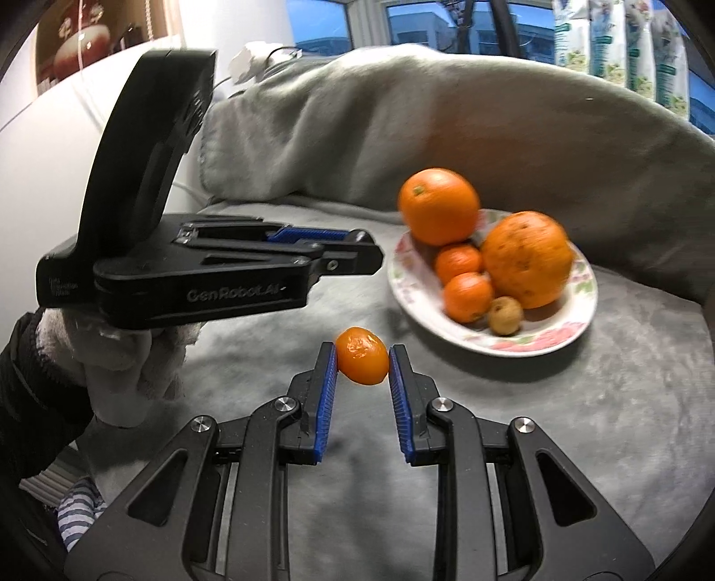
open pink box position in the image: No open pink box in this image
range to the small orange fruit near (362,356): 11.4 centimetres
